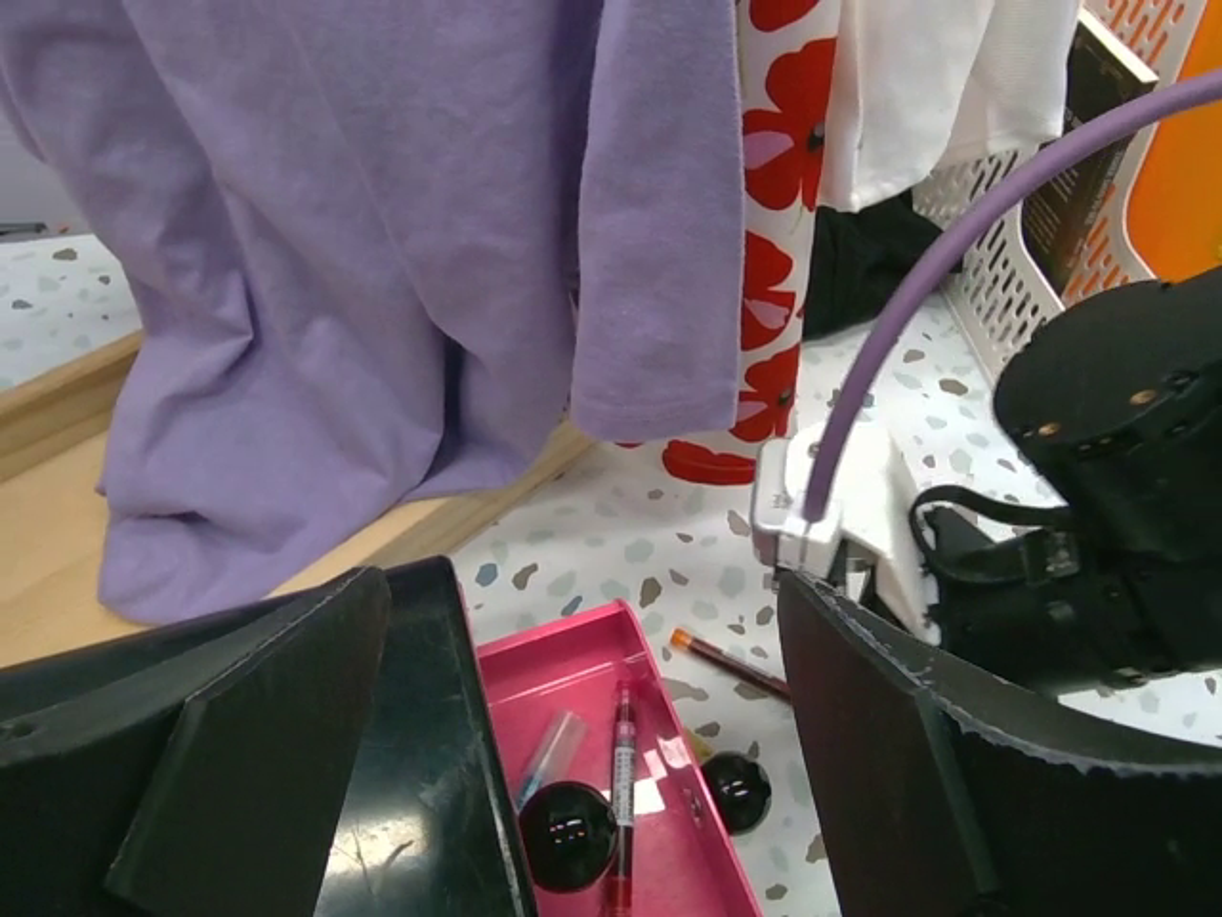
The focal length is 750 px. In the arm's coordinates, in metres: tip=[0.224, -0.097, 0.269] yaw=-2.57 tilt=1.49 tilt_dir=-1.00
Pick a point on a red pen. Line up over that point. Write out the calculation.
Red pen: pixel (621, 774)
Going straight down, the gripper lands at: (581, 845)
Error right in the picture ≈ 0.015 m
Error up in the picture ≈ 0.011 m
Picture right, in the arm's axes = (cos(yaw), sin(yaw)) = (cos(-2.57), sin(-2.57)) = (-0.841, -0.541)
Picture up, in the arm's axes = (-sin(yaw), cos(yaw)) = (0.541, -0.841)
Move = error right × picture right + error up × picture up = 0.015 × (-0.841, -0.541) + 0.011 × (0.541, -0.841) = (-0.007, -0.017) m
Goal = tip + move = (0.224, -0.097) + (-0.007, -0.017) = (0.217, -0.114) m
Length of the move = √((-0.007)² + (-0.017)²) = 0.018 m
Lined up to begin with (within 0.02 m)? 0.018 < 0.02, so yes
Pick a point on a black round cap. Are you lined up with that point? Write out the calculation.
Black round cap: pixel (568, 835)
Going straight down, the gripper lands at: (581, 845)
Error right in the picture ≈ -0.004 m
Error up in the picture ≈ -0.026 m
Picture right, in the arm's axes = (cos(yaw), sin(yaw)) = (cos(-2.57), sin(-2.57)) = (-0.841, -0.541)
Picture up, in the arm's axes = (-sin(yaw), cos(yaw)) = (0.541, -0.841)
Move = error right × picture right + error up × picture up = -0.004 × (-0.841, -0.541) + (-0.026) × (0.541, -0.841) = (-0.011, 0.024) m
Goal = tip + move = (0.224, -0.097) + (-0.011, 0.024) = (0.213, -0.073) m
Length of the move = √((-0.011)² + 0.024²) = 0.026 m
Lined up (within 0.02 m)? 0.026 ≥ 0.02, so no
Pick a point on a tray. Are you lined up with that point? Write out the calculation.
Tray: pixel (573, 688)
Going straight down, the gripper lands at: (581, 845)
Error right in the picture ≈ -0.005 m
Error up in the picture ≈ 0.048 m
Picture right, in the arm's axes = (cos(yaw), sin(yaw)) = (cos(-2.57), sin(-2.57)) = (-0.841, -0.541)
Picture up, in the arm's axes = (-sin(yaw), cos(yaw)) = (0.541, -0.841)
Move = error right × picture right + error up × picture up = -0.005 × (-0.841, -0.541) + 0.048 × (0.541, -0.841) = (0.030, -0.038) m
Goal = tip + move = (0.224, -0.097) + (0.030, -0.038) = (0.254, -0.135) m
Length of the move = √(0.030² + (-0.038)²) = 0.048 m
Lined up (within 0.02 m)? 0.048 ≥ 0.02, so no
